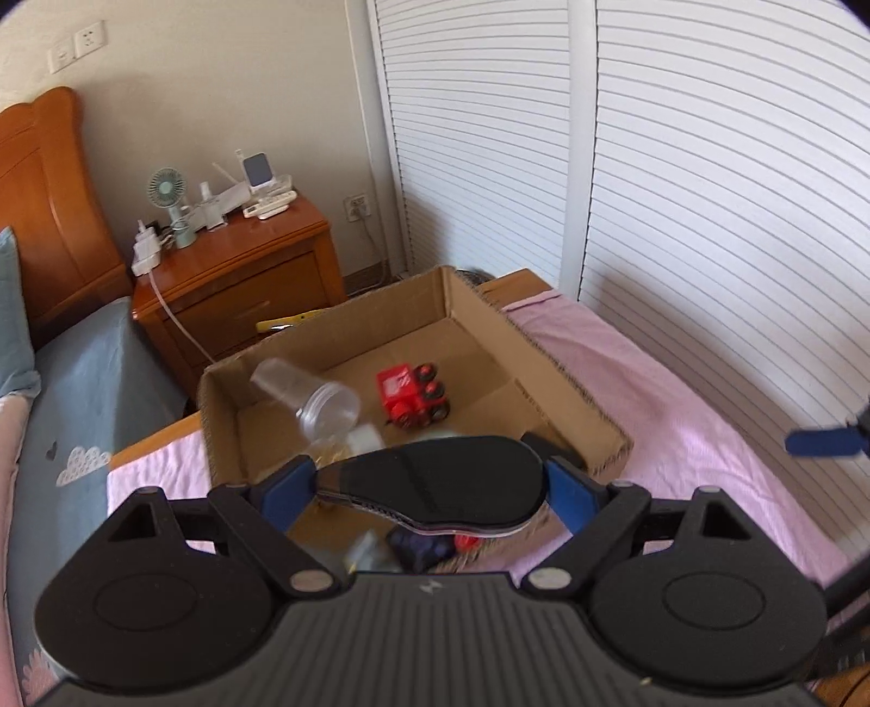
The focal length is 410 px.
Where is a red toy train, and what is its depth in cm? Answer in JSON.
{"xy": [412, 394], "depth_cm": 31.2}
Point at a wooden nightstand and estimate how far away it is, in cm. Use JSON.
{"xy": [252, 271], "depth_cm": 78.2}
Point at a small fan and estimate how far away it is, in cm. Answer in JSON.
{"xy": [167, 187], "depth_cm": 74.4}
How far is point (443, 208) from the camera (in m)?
1.043
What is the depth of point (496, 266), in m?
0.957
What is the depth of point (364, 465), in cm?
14.0
